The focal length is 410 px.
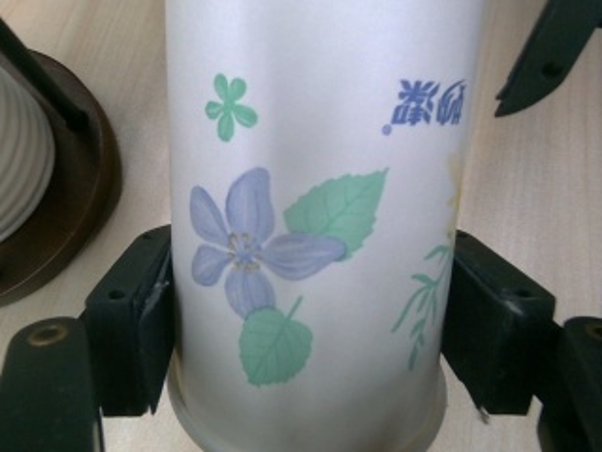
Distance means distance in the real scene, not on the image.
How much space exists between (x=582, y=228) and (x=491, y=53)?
8.0cm

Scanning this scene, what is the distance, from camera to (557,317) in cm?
14.7

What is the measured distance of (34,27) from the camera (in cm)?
17.2

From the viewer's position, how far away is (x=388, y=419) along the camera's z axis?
0.06 metres

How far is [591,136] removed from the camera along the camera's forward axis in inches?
6.66

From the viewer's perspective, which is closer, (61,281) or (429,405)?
(429,405)

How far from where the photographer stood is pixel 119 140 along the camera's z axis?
0.16 metres

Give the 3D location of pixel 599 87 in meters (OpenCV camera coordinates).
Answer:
(0.119, -0.056, 0.176)

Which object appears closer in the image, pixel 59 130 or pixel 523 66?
pixel 523 66

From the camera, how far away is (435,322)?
67mm

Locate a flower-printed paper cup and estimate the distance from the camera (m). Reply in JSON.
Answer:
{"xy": [315, 206], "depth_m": 0.053}

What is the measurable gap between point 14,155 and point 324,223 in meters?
0.12

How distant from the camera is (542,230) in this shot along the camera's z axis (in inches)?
6.21

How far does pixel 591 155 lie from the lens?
0.547ft

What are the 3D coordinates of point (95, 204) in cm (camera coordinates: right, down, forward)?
(-7.5, -0.8, 14.2)

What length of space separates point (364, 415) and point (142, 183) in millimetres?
126

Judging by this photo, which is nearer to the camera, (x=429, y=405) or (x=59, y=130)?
(x=429, y=405)

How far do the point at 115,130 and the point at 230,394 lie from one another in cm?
13.5
